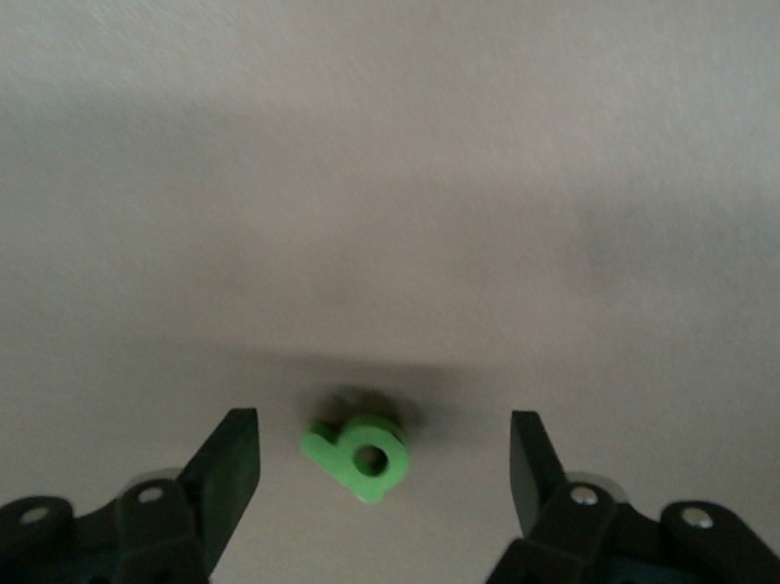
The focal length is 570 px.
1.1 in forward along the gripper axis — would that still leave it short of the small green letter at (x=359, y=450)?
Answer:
no
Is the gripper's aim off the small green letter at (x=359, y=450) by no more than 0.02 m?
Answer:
yes
